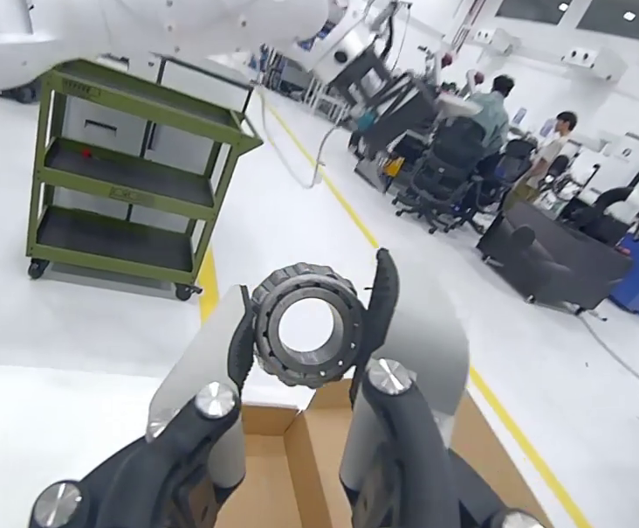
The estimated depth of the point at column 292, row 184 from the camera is 3.589 meters.
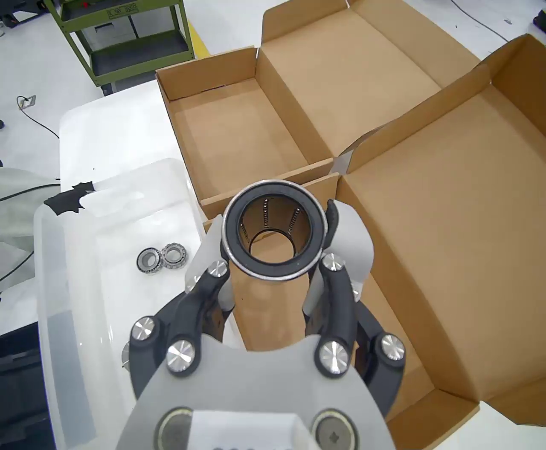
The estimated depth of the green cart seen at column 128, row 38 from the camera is 1.354 meters.
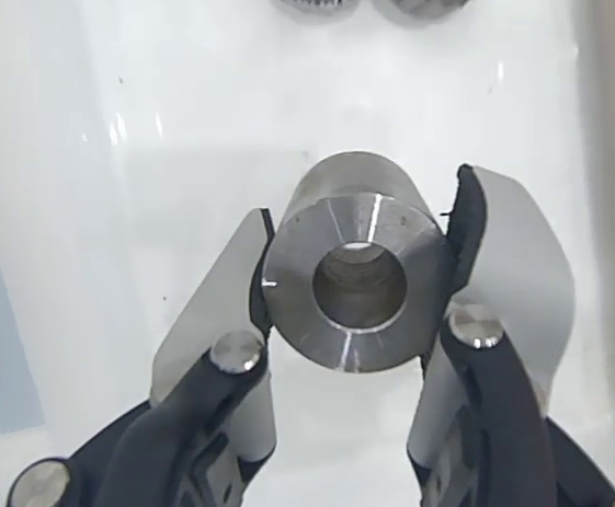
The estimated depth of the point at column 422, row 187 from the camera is 0.188 meters.
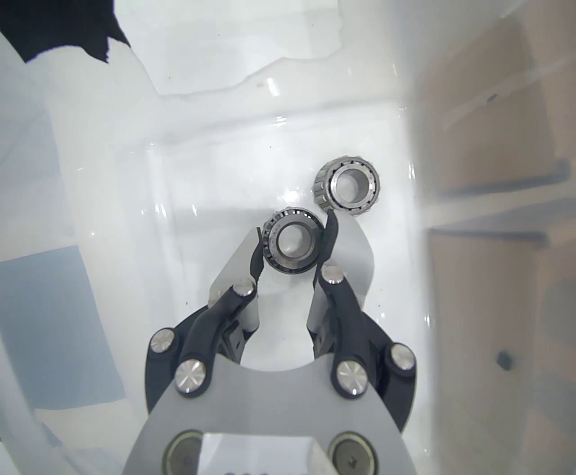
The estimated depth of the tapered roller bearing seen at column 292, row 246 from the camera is 0.137 meters.
